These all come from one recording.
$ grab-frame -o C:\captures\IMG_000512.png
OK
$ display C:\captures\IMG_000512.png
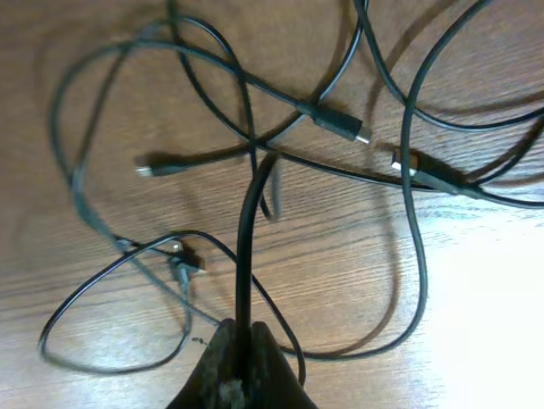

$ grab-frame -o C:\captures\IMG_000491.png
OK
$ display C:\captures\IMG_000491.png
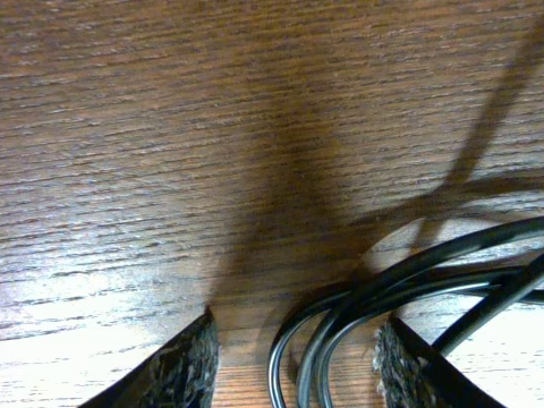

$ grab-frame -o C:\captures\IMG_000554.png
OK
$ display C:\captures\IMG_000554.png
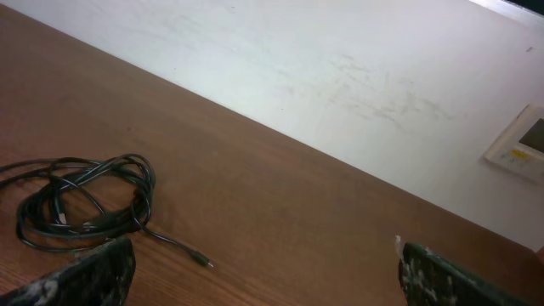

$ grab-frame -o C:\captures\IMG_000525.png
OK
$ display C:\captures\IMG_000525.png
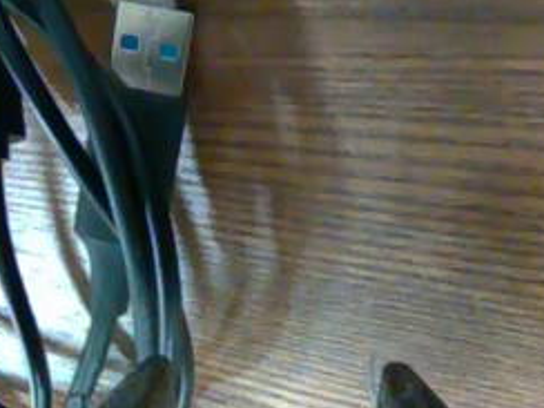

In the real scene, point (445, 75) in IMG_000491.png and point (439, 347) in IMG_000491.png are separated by 6.8 centimetres, point to point.
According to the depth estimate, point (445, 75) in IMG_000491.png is 6.7 centimetres from the camera.
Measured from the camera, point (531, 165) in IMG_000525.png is 9.6 centimetres away.
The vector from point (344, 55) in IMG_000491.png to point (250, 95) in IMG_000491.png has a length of 1.9 centimetres.
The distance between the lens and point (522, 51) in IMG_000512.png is 18.5 centimetres.
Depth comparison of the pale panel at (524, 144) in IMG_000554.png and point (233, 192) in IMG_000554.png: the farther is the pale panel at (524, 144) in IMG_000554.png.
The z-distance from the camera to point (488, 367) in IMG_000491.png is 9.8 centimetres.
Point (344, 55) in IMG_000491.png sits 6.8 centimetres from the camera.
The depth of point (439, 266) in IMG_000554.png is 7.4 centimetres.
